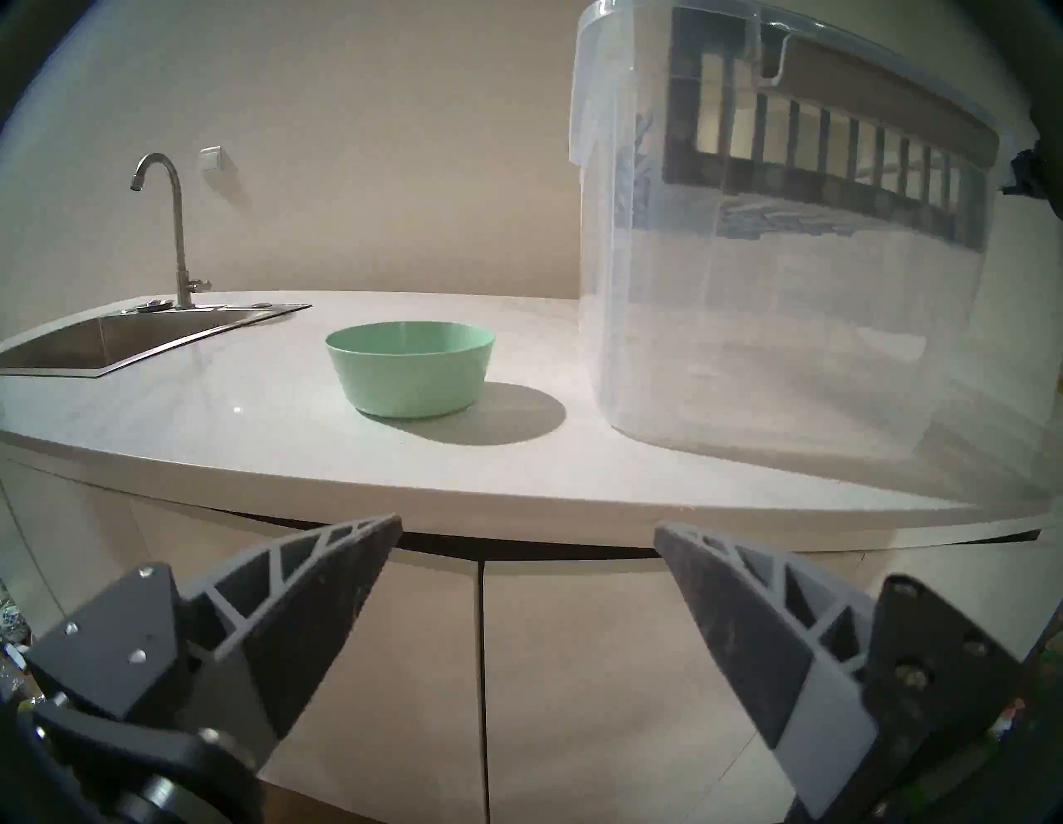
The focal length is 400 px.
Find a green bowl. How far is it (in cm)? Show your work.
Location: (404, 367)
Edges: (335, 369), (486, 369)
Span in the image = 486 - 335 = 151 px
Actual span ~ 9.7 cm
Depth = focal length * actual span / span in the image = 400 * 9.7 / 151 = 25.7 cm
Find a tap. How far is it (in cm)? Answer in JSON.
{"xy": [186, 287], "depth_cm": 68.6}
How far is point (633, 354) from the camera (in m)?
0.230
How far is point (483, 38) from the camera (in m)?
0.904
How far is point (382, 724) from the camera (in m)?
0.229
